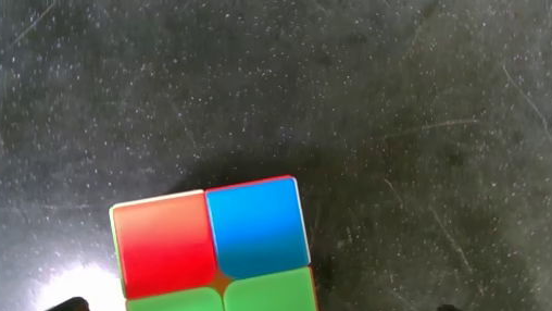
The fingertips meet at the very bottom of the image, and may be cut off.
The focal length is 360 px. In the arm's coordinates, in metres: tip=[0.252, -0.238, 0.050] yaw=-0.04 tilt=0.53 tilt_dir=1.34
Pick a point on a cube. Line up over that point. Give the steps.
Cube: at (214, 280)
Where the gripper would land: (262, 308)
Gap right in the picture: about -0.013 m
Gap up in the picture: about 0.008 m
Picture right, in the arm's axes = (cos(yaw), sin(yaw)) = (cos(-0.04), sin(-0.04)) = (0.999, -0.040)
Picture up, in the arm's axes = (-sin(yaw), cos(yaw)) = (0.040, 0.999)
Move = gap right * picture right + gap up * picture up = -0.013 * (0.999, -0.040) + 0.008 * (0.040, 0.999) = (-0.013, 0.009) m
Target = tip + move = (0.252, -0.238) + (-0.013, 0.009) = (0.239, -0.229) m
Distance to move = sqrt((-0.013)^2 + 0.009^2) = 0.016 m
Lined up before the move (within 0.02 m)? 0.016 < 0.02, so yes
